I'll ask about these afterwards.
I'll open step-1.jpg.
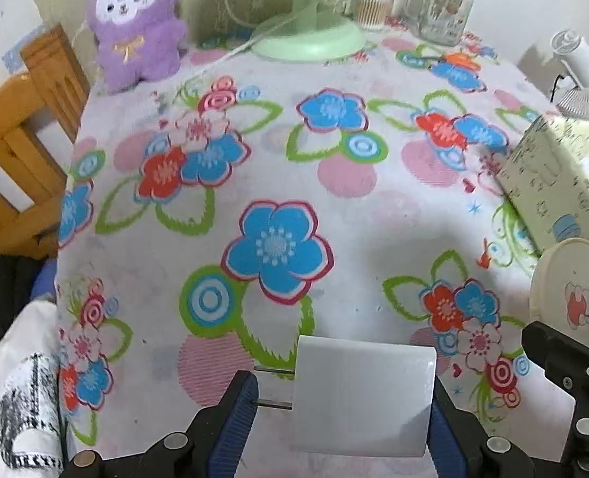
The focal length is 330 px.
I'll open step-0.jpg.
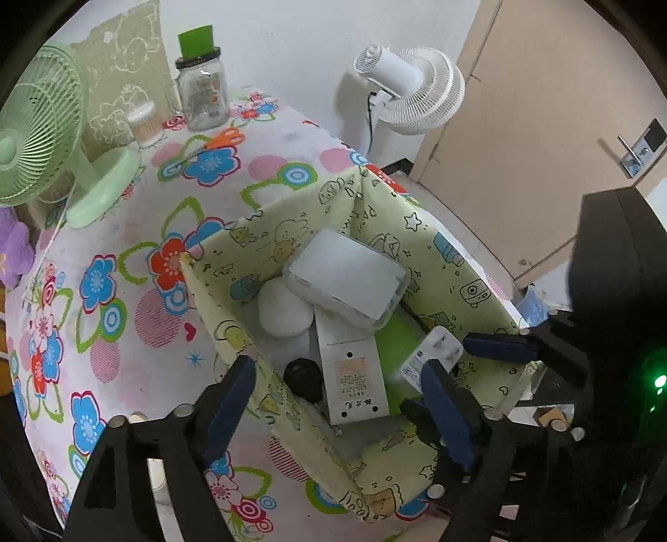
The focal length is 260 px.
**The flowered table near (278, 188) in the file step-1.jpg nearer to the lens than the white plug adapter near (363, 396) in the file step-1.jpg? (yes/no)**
no

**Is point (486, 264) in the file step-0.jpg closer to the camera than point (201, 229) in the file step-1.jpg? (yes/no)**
no

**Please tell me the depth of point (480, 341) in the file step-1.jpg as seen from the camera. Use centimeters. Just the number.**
21.2

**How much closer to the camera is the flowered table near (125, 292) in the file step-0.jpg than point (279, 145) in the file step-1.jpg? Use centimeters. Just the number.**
10.2

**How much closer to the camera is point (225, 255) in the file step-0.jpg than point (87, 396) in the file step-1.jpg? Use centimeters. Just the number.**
4.7

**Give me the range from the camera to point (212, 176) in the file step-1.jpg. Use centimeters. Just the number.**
30.3

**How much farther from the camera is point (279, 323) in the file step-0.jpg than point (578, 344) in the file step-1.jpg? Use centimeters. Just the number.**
11.4

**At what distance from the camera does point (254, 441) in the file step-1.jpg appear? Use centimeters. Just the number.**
18.7

